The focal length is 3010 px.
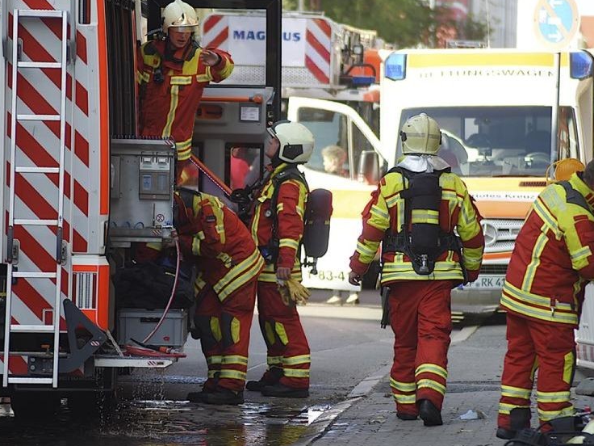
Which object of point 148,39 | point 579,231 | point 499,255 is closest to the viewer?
point 579,231

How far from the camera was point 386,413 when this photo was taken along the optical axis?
707 inches

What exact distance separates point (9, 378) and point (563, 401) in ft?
9.30

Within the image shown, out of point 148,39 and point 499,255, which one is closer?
point 148,39

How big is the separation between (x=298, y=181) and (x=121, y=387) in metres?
2.09

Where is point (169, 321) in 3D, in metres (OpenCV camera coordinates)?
(-0.72, 0.55, 16.89)

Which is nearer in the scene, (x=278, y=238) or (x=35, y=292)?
(x=35, y=292)

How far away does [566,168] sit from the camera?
56.2ft

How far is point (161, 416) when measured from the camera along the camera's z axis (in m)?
18.1

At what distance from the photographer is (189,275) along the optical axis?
60.9 feet

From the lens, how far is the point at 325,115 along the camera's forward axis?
32782mm

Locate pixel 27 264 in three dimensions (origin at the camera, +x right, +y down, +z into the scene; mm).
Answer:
(-1395, 215, 15610)

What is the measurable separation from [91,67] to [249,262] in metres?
3.60

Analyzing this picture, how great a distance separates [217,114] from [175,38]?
7.42 feet

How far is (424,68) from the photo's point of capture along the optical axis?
29990mm

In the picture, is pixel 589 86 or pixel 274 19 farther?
pixel 589 86

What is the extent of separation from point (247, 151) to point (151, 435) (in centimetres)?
1009

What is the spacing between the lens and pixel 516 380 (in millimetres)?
15493

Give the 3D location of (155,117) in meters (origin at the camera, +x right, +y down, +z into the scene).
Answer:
(-0.88, -0.66, 18.81)

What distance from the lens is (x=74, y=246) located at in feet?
51.5

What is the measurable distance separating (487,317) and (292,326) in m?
11.5

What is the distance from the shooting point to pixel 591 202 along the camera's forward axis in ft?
50.0

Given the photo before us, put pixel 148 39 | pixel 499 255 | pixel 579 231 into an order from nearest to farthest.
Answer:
pixel 579 231 → pixel 148 39 → pixel 499 255
